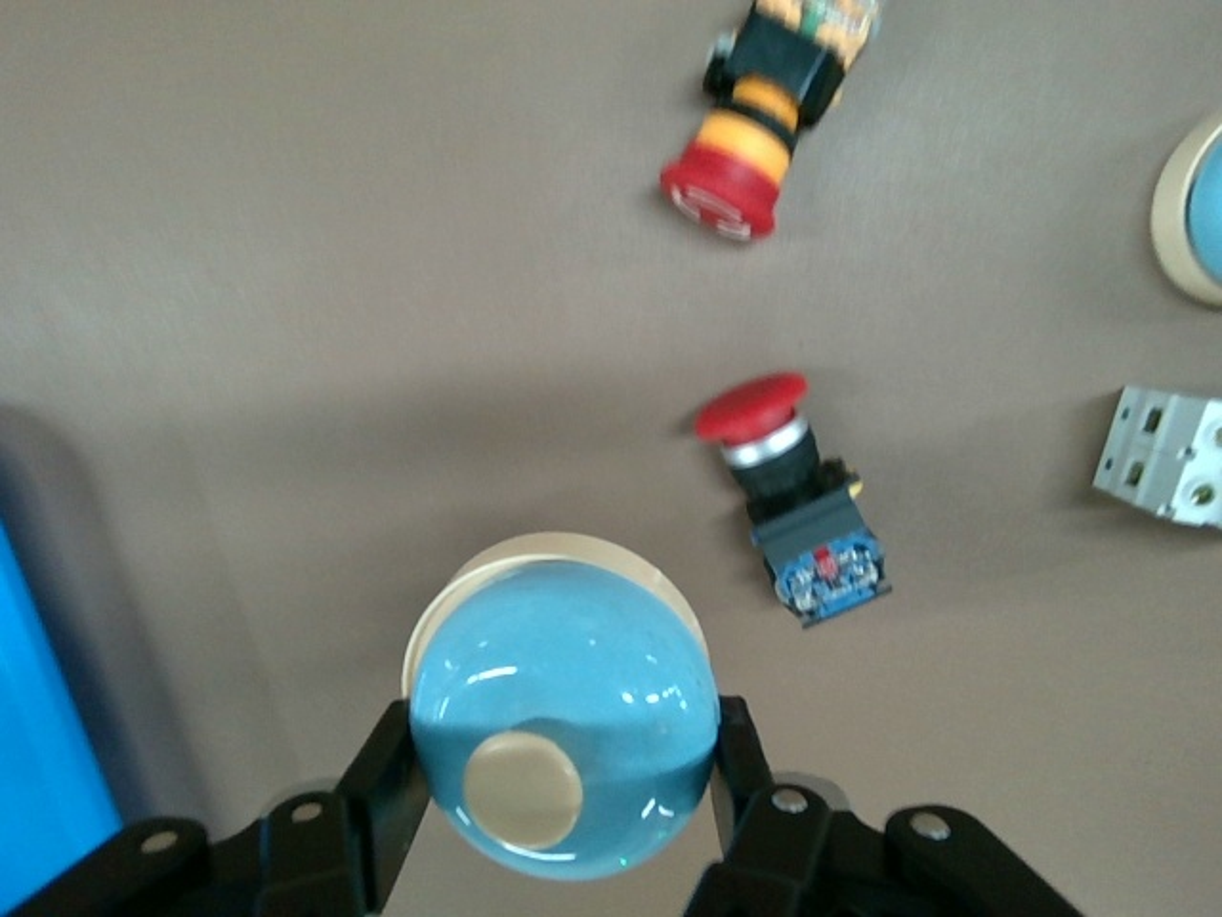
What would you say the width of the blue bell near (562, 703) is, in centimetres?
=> approx. 5.4 centimetres
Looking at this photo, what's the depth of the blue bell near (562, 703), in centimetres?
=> approx. 12.0 centimetres
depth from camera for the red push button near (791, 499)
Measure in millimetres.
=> approx. 234 millimetres
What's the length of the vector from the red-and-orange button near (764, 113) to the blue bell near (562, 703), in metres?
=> approx. 0.172 metres
